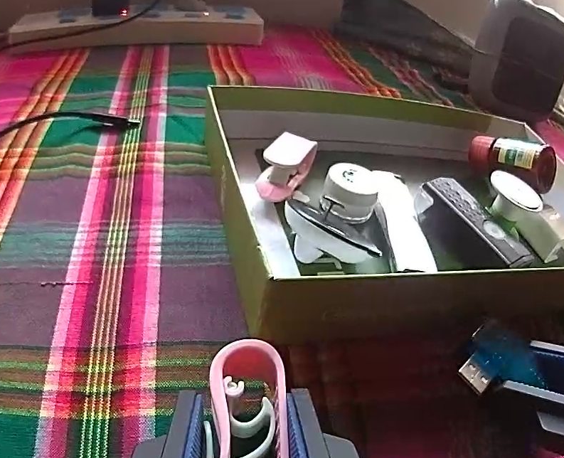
Need depth of the surface at x=306, y=321 from the camera. Answer in meters. A rough figure will do.
Answer:
Around 0.15 m
How far into the scene is the surface at x=255, y=177, counting from the camera, in meters? A rough figure will do.
Answer:
Around 0.23 m
Does the surface at x=536, y=154 fall at a range of less than 0.51 m from the camera?
Answer:
Yes
